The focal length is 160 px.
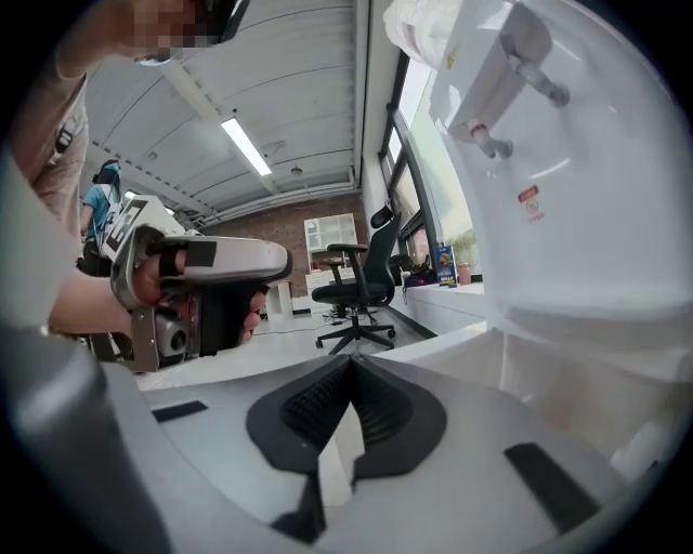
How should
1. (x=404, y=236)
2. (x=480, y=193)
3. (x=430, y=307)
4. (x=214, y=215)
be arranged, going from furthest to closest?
(x=214, y=215), (x=404, y=236), (x=430, y=307), (x=480, y=193)

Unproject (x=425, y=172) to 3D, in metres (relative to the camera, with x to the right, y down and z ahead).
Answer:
(0.711, -0.978, 1.358)

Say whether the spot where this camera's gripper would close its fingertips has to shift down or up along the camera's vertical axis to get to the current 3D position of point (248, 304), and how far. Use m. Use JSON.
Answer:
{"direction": "up", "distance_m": 0.026}

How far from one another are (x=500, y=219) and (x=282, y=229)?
3828mm

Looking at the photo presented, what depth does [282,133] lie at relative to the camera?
193.2 cm

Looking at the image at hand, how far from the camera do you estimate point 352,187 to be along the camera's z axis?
3244mm

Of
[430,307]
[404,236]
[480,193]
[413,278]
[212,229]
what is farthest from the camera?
[212,229]

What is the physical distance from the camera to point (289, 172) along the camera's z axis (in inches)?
113.63

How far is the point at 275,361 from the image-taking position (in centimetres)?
112.4

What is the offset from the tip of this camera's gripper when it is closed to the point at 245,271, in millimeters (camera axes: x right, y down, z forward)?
(-67, -55, -3)

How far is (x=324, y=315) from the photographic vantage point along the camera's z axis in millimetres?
2691

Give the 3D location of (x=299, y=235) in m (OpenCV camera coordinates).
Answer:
(-1.124, -0.842, 3.429)

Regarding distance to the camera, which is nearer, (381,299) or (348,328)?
(381,299)

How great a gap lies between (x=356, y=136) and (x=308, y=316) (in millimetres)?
3112

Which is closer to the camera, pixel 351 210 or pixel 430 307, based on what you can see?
pixel 430 307

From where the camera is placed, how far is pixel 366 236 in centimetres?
333.3

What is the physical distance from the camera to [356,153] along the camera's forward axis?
8.047 ft

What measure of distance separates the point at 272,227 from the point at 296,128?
216.2 centimetres

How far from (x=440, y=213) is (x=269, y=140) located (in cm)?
268.4

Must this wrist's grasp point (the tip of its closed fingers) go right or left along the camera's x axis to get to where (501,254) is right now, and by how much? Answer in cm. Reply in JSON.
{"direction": "right", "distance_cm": 22.7}

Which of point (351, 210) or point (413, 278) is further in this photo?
point (351, 210)

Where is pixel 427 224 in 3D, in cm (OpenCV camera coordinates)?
(68.8, -44.8, 137.7)

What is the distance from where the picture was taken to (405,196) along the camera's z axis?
2061 millimetres

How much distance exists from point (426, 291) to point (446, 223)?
0.658 metres

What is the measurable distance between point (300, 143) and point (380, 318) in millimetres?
2976

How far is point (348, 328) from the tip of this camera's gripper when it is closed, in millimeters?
1211

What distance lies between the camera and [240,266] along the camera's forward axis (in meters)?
0.102
